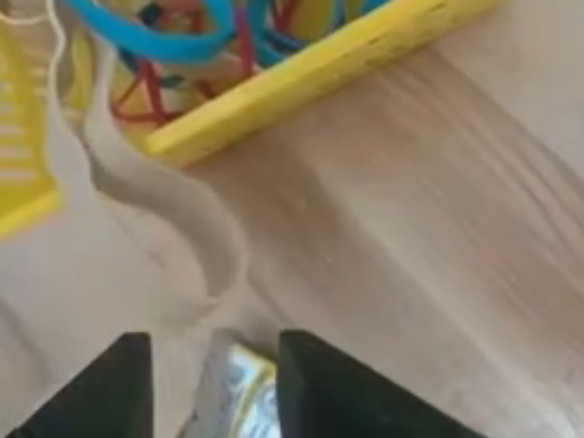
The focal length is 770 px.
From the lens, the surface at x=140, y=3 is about 0.204 m away.
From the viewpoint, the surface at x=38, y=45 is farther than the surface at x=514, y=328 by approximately 0.036 m.
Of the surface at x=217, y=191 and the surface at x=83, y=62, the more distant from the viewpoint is the surface at x=217, y=191.
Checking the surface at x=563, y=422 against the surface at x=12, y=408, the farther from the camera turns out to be the surface at x=12, y=408.
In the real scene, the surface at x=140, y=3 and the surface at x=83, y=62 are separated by 0.027 m, point to point.
